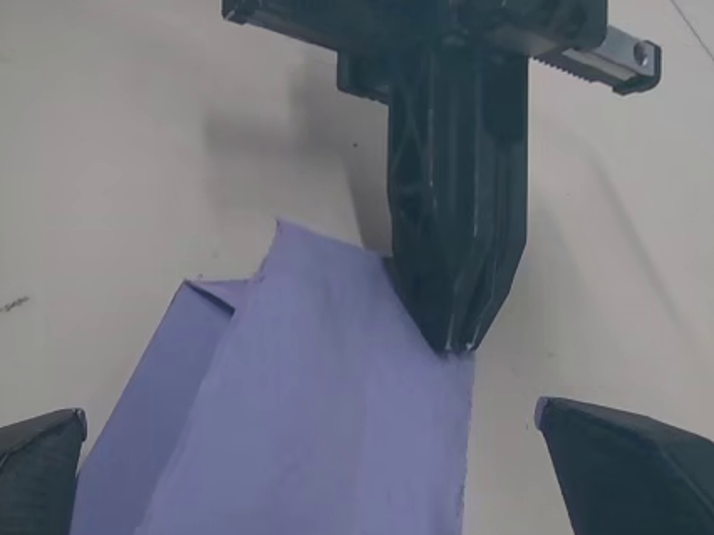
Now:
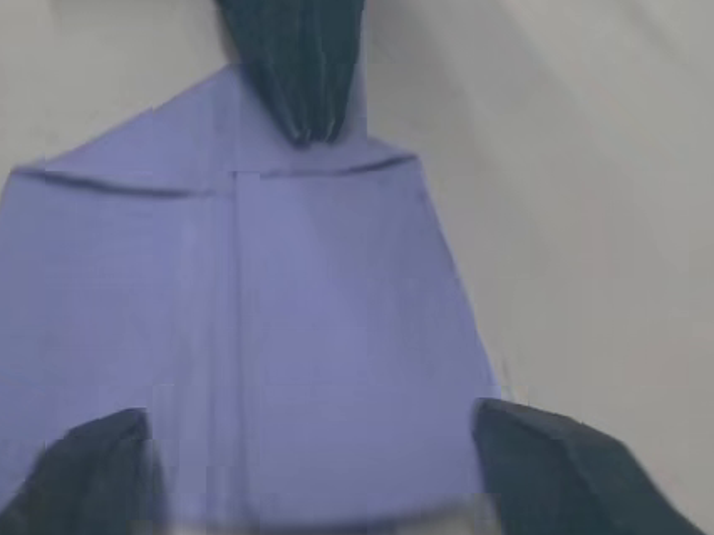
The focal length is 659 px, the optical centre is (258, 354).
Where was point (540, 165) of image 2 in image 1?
hidden
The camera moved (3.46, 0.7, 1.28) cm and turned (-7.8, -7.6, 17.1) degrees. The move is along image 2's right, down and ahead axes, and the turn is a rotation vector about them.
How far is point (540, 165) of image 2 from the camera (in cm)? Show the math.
In image 1: hidden, so can't triangulate
Estimated depth ≈ 15.0 cm
